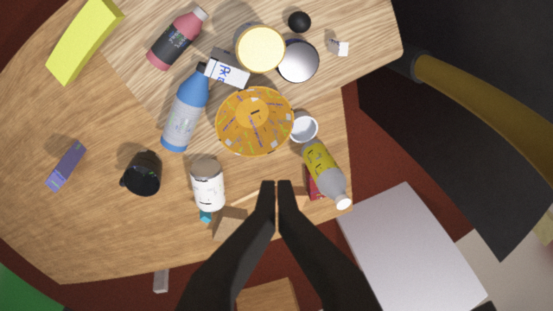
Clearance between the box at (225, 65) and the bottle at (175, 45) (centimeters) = 3.3
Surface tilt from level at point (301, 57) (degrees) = 0
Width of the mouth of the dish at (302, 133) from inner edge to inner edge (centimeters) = 5.9
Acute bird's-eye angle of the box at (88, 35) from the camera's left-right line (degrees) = 33
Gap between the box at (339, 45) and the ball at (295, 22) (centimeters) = 5.5
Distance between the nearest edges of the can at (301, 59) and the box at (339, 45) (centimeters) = 3.1
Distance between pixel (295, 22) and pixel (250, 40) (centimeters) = 11.4
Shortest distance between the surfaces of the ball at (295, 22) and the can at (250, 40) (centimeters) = 3.2
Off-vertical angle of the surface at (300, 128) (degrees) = 90
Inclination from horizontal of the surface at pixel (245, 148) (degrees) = 53
